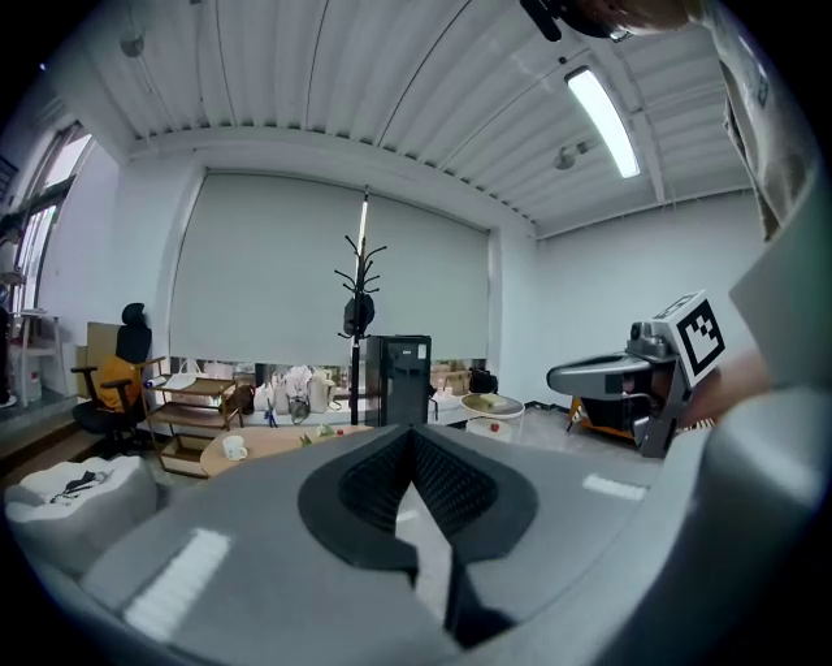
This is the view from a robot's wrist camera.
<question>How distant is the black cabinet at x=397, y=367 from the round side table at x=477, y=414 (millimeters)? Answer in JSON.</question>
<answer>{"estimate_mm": 848}</answer>
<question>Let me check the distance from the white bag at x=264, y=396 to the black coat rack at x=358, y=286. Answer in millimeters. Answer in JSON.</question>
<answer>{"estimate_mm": 1163}</answer>
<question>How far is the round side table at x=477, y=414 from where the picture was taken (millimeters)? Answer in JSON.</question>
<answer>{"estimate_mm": 1579}</answer>
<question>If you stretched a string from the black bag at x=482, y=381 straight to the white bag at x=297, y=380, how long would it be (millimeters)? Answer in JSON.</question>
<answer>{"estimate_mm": 1967}</answer>
